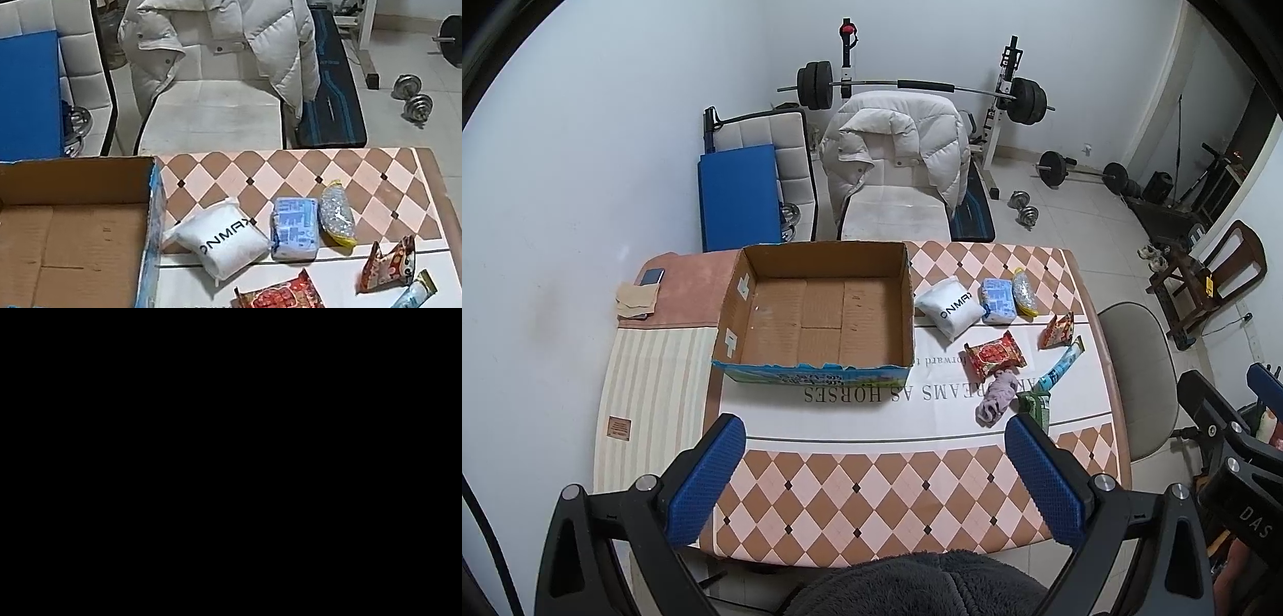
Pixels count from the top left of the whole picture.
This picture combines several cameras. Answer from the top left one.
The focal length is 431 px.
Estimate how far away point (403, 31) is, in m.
2.489
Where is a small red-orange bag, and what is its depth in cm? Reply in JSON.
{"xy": [388, 266], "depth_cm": 60.7}
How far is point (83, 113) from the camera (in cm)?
127.0
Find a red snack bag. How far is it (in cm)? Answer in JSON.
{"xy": [279, 301], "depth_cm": 57.7}
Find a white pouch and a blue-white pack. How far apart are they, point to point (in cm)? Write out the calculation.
White pouch: pixel (222, 244), depth ≈ 60.6 cm
Blue-white pack: pixel (294, 230), depth ≈ 65.0 cm
Gap in the image plane ≈ 10.5 cm
Depth gap = 65.0 − 60.6 = 4.4 cm
Total distance = √(gap in the image plane² + depth gap²) = √(10.5² + 4.4²) = 11.4 cm
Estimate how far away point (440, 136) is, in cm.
190.3
